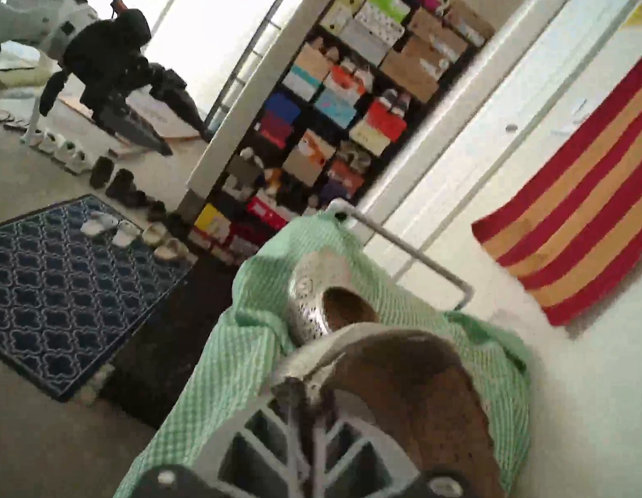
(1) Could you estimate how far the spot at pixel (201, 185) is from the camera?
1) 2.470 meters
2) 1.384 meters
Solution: 1
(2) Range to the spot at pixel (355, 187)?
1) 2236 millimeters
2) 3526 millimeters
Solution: 1
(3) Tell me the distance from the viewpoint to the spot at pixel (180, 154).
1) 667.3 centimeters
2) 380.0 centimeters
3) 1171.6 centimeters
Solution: 2
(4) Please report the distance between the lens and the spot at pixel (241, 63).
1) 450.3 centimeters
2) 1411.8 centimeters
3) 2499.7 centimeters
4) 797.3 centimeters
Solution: 1
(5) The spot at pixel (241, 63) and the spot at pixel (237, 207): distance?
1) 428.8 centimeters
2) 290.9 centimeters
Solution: 2
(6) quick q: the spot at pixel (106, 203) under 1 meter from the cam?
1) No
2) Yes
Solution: 1
